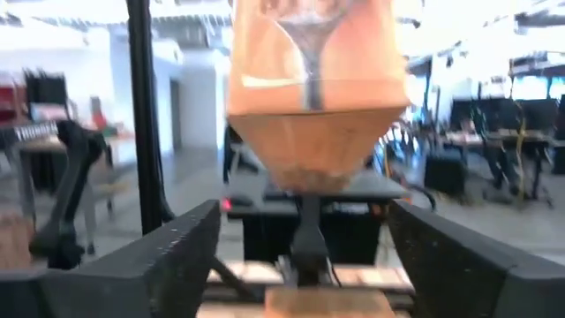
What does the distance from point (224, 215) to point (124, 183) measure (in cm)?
247.0

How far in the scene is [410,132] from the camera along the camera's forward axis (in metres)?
4.959

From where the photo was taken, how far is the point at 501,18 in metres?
4.382

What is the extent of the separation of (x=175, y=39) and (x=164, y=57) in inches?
14.17

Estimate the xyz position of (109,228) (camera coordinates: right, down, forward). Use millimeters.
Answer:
(-1700, 676, 2827)

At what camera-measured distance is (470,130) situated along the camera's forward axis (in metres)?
4.593

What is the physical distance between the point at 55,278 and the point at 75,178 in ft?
2.742

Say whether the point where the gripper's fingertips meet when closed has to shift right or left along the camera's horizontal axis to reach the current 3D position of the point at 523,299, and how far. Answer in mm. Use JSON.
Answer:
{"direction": "right", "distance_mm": 36}

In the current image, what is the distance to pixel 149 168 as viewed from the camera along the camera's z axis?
614mm

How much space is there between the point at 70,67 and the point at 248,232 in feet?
12.802

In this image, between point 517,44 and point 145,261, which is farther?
point 517,44

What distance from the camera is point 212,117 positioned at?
16.353ft

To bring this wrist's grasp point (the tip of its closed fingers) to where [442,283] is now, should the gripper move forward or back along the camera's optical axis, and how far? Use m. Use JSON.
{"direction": "back", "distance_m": 0.033}

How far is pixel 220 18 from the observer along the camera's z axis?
4.797m

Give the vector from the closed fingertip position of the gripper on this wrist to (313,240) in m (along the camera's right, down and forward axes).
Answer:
(0.066, 0.160, 0.527)

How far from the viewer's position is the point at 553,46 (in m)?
4.143

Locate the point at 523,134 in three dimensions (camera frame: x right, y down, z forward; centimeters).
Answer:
(313.9, -33.2, 363.7)

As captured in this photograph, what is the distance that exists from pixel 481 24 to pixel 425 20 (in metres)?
0.835

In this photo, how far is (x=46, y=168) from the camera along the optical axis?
2374mm

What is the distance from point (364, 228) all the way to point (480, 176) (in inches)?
170.33

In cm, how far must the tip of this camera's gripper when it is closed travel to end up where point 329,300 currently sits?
58.9

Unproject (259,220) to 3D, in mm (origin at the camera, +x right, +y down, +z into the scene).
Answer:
(-75, 221, 1057)

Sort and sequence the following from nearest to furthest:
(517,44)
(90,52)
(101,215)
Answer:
(101,215) < (90,52) < (517,44)

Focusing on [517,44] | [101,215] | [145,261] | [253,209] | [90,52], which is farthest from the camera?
[517,44]

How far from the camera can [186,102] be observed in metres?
4.942

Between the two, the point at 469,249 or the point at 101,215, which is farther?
the point at 101,215

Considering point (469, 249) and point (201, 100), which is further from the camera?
point (201, 100)
